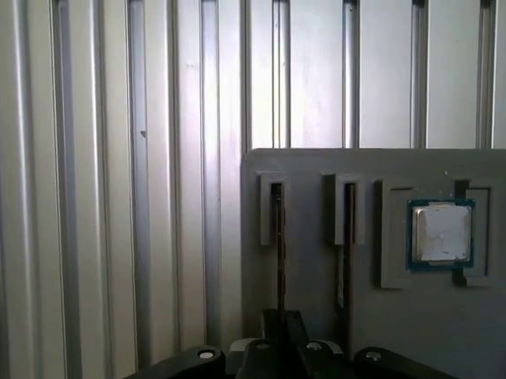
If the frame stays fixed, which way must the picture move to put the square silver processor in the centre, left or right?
left

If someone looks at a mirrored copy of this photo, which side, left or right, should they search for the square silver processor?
left

